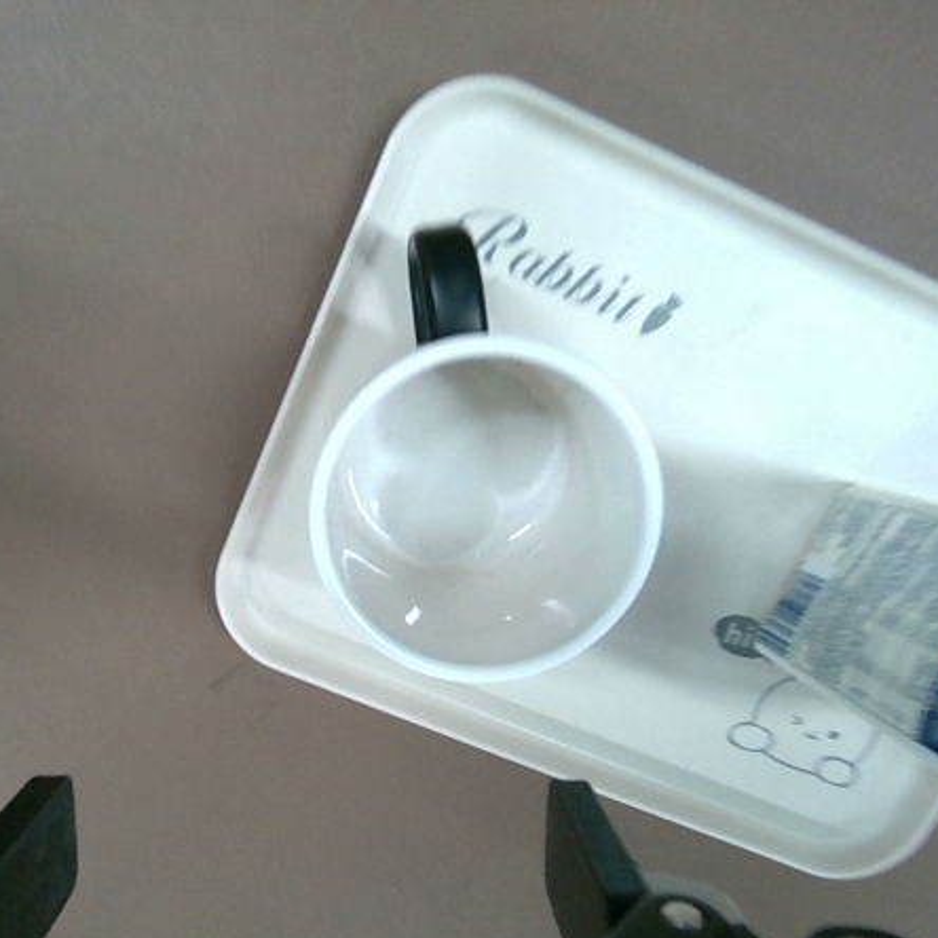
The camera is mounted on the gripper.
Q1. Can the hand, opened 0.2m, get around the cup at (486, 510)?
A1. yes

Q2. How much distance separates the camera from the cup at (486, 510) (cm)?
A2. 31cm or so.

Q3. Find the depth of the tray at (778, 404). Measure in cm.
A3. I'd say 30cm.

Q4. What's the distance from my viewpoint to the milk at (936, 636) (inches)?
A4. Looks like 9in.

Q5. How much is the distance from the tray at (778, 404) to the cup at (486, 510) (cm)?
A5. Around 11cm.

